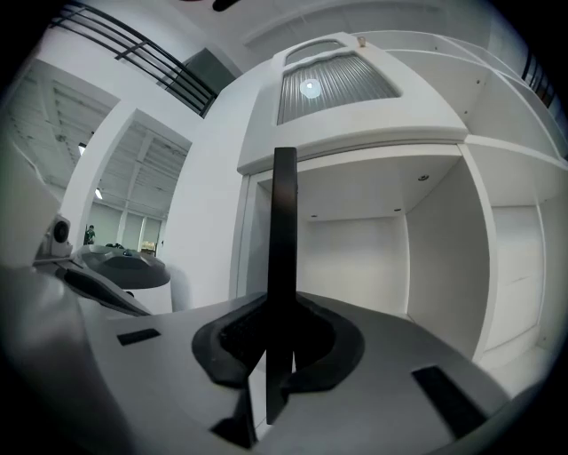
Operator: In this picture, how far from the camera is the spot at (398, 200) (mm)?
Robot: About 192 millimeters.
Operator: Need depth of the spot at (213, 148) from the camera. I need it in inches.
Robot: Looks like 36.3 inches.
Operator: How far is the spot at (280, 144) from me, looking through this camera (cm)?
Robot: It's roughly 15.3 centimeters from the lens.
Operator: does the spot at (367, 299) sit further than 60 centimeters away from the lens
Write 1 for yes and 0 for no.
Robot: 0
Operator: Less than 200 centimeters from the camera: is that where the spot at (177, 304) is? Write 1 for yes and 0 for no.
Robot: 1
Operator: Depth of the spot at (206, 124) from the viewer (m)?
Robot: It's about 1.301 meters away.
